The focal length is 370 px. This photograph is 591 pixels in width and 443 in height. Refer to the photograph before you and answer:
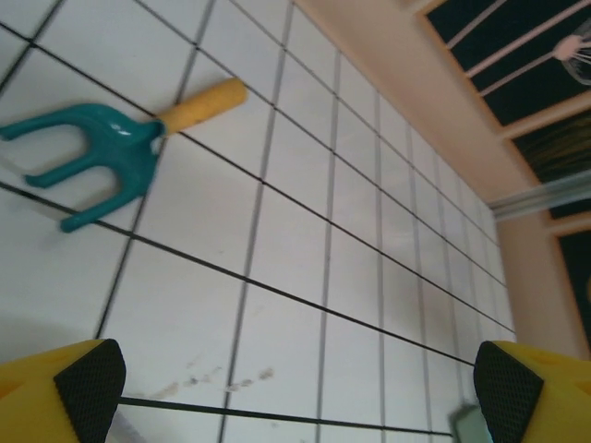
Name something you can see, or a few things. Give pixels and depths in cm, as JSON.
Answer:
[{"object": "hand fork", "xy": [92, 157], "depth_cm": 23.6}]

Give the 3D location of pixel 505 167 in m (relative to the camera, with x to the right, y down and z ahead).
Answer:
(0.477, -0.126, 0.815)

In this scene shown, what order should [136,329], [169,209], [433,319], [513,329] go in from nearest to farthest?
[136,329] < [169,209] < [433,319] < [513,329]

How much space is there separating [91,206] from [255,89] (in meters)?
0.22

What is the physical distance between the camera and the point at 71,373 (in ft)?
0.24

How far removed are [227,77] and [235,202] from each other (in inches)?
5.26

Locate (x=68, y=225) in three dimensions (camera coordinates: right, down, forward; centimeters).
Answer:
(-13.4, 0.1, 21.5)

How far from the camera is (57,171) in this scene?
0.720 ft

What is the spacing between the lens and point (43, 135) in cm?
22.4

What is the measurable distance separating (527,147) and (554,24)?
0.28 metres

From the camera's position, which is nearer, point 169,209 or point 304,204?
point 169,209

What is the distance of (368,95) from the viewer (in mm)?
581

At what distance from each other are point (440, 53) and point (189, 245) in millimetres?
534

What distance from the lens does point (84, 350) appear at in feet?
0.27

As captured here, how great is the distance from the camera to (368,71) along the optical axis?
60.5cm

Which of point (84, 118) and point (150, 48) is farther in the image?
point (150, 48)

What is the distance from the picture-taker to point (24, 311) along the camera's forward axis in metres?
0.20

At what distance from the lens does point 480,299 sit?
67.8cm
